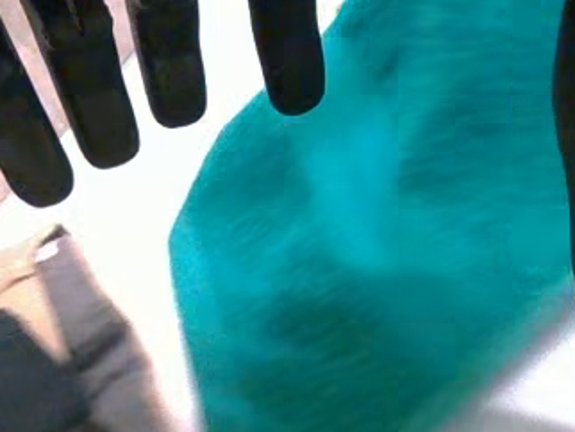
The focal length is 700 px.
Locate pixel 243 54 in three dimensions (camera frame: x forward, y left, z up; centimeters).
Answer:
(46.1, 2.8, 10.2)

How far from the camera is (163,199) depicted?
14.73 inches

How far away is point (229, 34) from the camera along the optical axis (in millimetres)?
514

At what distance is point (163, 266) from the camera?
0.316 meters

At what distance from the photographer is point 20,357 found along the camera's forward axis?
0.683 feet

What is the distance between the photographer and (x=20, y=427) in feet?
0.658

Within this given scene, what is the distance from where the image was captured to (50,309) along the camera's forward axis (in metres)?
0.263

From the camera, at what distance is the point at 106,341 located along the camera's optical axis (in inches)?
10.44

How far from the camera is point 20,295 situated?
26.7cm

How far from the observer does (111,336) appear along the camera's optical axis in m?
0.266

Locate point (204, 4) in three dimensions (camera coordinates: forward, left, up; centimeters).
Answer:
(63.2, 7.2, 18.2)
